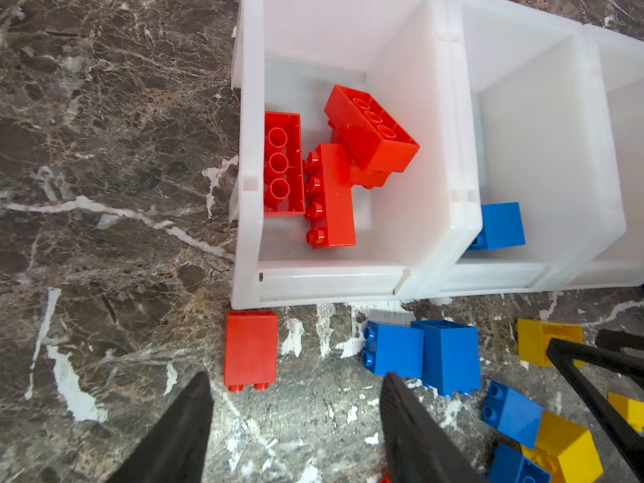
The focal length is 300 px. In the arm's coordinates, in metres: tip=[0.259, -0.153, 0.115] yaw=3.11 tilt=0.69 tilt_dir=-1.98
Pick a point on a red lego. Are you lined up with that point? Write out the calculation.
Red lego: at (250, 326)
Where the gripper would land if it went straight down: (247, 335)
Error right in the picture: about 0.003 m
Error up in the picture: about 0.005 m
Picture right, in the arm's axes = (cos(yaw), sin(yaw)) = (cos(3.11), sin(3.11)) = (-1.000, 0.032)
Picture up, in the arm's axes = (-sin(yaw), cos(yaw)) = (-0.032, -1.000)
Move = error right * picture right + error up * picture up = 0.003 * (-1.000, 0.032) + 0.005 * (-0.032, -1.000) = (-0.003, -0.005) m
New position = tip + move = (0.259, -0.153) + (-0.003, -0.005) = (0.256, -0.158) m
Length of the move = sqrt((-0.003)^2 + (-0.005)^2) = 0.006 m
Lined up (within 0.02 m)? 0.006 < 0.02, so yes
